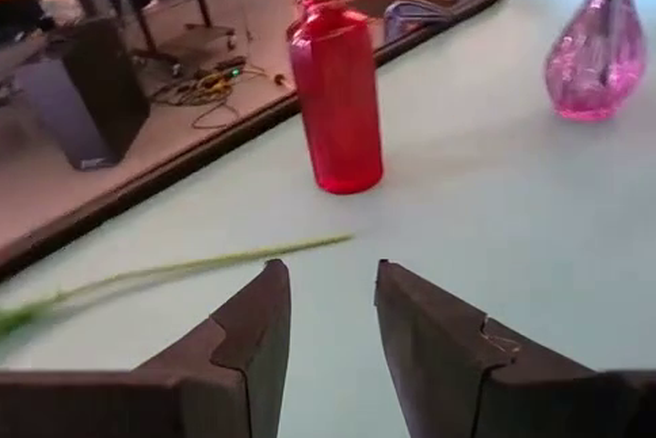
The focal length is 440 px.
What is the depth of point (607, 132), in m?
0.306
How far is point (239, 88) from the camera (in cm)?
266.4
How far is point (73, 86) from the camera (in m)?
1.958
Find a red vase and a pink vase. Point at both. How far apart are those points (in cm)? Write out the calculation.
Red vase: at (328, 35), depth ≈ 24.7 cm
Pink vase: at (597, 58), depth ≈ 29.4 cm
Difference in the image plane ≈ 18.6 cm
Depth difference = 29.4 - 24.7 = 4.7 cm
Straight-line distance = √(difference in the image plane² + depth difference²) = √(18.6² + 4.7²) = 19.2 cm
